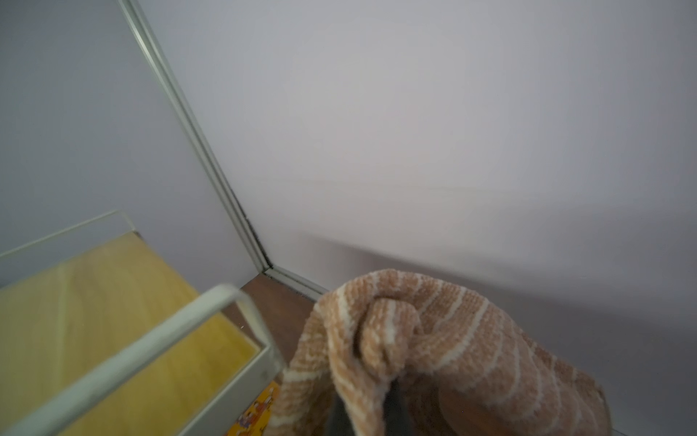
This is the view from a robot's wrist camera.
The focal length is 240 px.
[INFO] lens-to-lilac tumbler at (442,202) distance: Not visible
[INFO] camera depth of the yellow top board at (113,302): 145 millimeters
